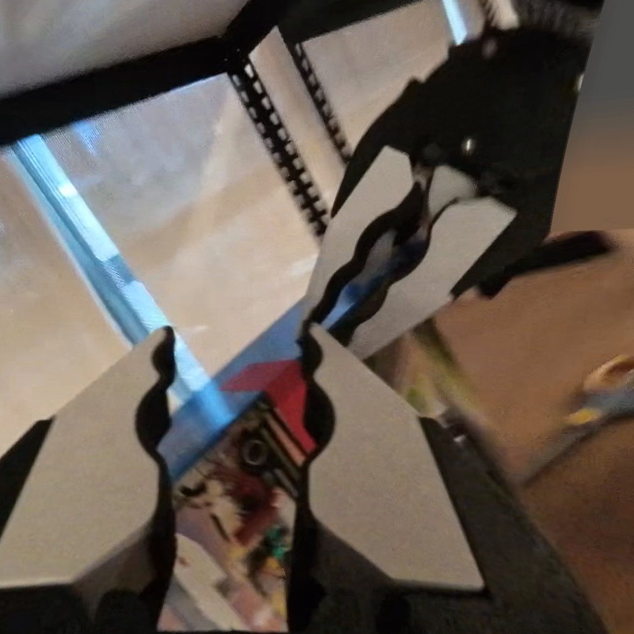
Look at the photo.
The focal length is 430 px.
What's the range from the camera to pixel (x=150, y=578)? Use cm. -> Estimated at 6.6cm.
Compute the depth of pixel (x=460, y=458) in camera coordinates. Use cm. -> That's 8.7cm.
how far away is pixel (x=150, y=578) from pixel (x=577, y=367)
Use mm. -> About 555mm.
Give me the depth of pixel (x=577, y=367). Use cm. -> It's 52.9cm away.
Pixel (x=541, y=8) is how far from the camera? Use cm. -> It's 18.3cm away.
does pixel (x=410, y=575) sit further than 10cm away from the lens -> No.
